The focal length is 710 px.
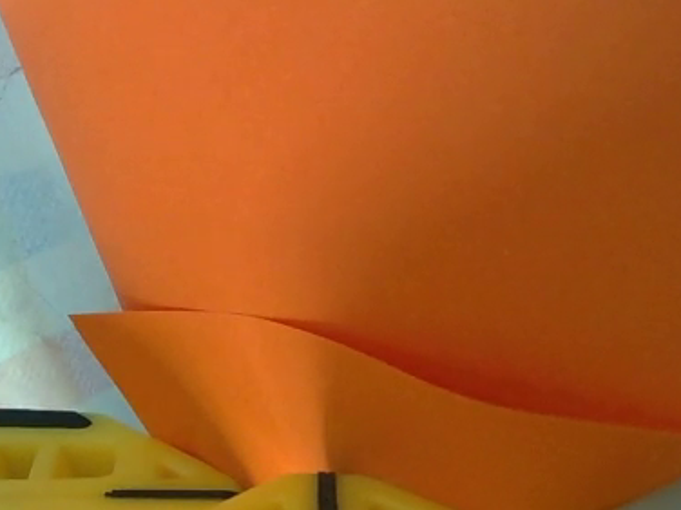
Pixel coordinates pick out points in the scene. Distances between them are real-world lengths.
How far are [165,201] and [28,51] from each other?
3.3 centimetres

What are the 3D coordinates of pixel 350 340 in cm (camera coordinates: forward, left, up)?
(7.7, -0.1, -0.9)

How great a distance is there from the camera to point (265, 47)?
67mm

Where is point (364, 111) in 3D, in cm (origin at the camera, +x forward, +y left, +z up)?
(6.1, -0.2, 1.2)

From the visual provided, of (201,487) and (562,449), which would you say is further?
(201,487)

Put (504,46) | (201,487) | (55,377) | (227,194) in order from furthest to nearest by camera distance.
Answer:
(55,377)
(201,487)
(227,194)
(504,46)

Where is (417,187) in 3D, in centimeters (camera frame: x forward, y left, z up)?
(6.1, -0.7, 0.6)

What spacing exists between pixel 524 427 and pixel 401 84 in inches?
1.26

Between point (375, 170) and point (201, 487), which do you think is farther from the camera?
point (201, 487)

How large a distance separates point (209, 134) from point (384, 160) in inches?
1.01

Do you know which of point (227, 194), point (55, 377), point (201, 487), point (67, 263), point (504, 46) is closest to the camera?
point (504, 46)

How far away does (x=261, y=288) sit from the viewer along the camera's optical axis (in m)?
0.086

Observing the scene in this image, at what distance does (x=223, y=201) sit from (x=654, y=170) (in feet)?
0.166

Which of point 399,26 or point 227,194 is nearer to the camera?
point 399,26

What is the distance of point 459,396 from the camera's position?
6.8 centimetres

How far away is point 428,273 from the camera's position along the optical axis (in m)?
0.065

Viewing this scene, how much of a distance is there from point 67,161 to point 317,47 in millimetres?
62

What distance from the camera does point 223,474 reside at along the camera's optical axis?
0.117 metres

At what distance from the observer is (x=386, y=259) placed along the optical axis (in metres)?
0.068

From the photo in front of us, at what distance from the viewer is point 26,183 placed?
0.437ft

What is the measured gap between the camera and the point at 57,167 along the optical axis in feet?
0.392

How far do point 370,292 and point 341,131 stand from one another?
0.66 inches

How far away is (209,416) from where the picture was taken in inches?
4.34
